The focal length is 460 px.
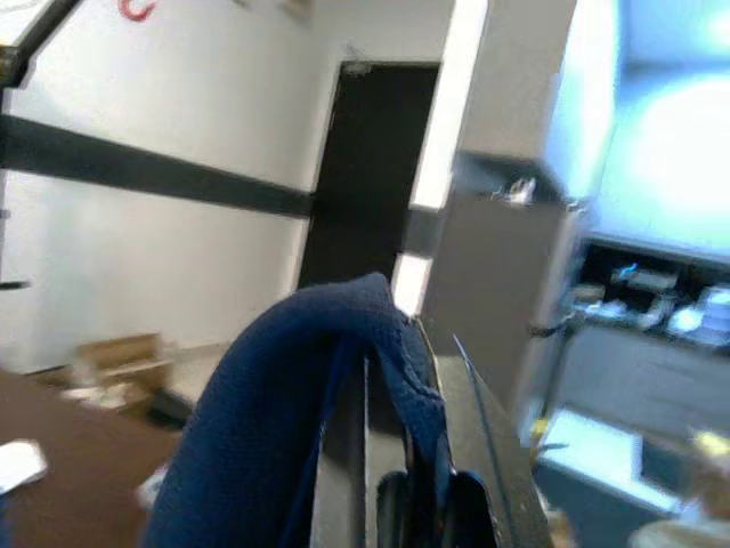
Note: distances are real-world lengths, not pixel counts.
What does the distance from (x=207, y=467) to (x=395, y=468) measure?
40mm

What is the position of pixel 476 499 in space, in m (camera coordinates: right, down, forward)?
(0.015, 0.032, 0.063)

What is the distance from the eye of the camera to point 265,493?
86 millimetres

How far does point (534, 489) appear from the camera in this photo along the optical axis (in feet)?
0.209

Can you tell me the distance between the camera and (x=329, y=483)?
0.065 meters

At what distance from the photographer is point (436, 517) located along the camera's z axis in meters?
0.064

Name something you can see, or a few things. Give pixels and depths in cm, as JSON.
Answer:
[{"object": "cloth", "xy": [285, 411], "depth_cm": 8.6}]

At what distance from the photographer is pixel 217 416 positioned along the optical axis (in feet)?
0.282

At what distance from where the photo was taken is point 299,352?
0.278 ft

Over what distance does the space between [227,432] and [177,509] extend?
0.019 m

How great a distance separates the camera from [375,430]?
2.79 inches

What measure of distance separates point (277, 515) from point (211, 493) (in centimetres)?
1.3

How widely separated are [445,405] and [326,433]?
0.064ft

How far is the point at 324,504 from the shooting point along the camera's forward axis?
0.062m

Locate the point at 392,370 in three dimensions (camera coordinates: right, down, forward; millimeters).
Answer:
(5, 17, 75)
